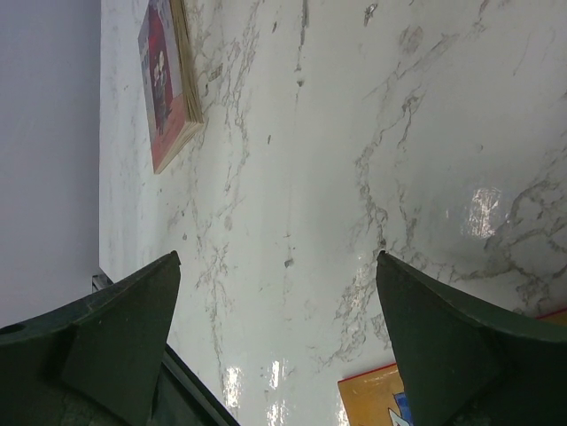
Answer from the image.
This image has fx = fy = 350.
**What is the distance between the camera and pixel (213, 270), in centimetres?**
Around 32.3 centimeters

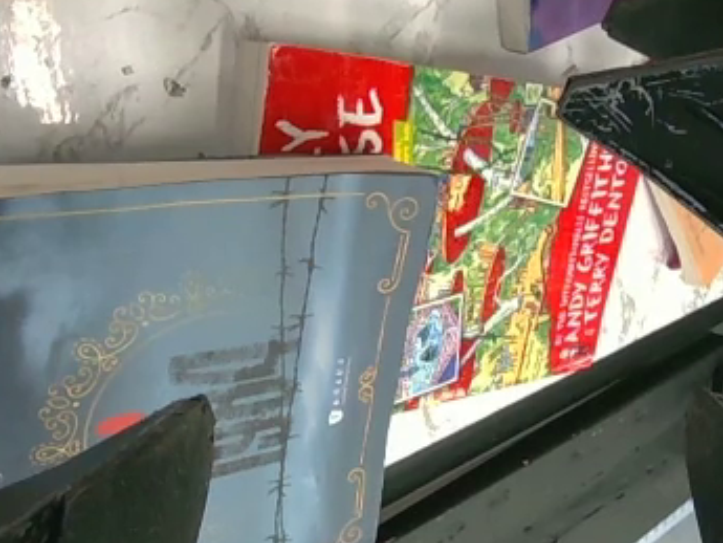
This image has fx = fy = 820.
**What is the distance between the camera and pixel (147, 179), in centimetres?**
Around 20.3 centimeters

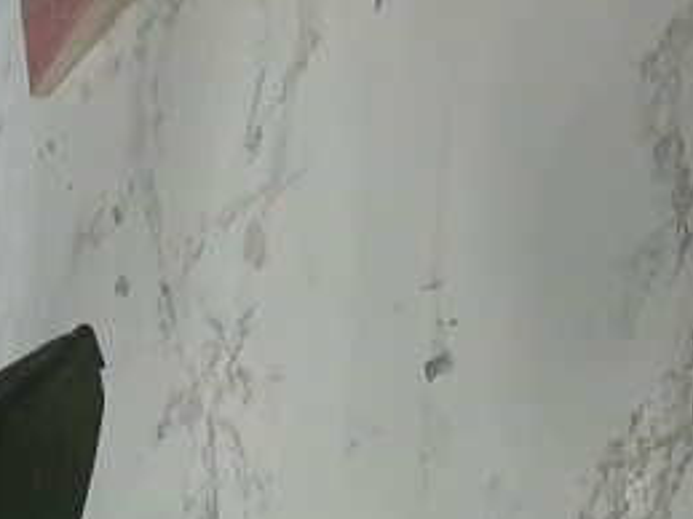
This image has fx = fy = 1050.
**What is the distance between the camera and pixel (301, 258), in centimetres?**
Around 28.2 centimeters

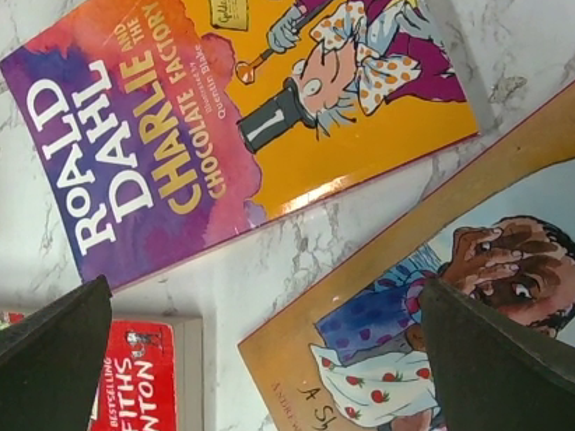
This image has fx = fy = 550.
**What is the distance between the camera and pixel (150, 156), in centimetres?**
Around 24.5 centimeters

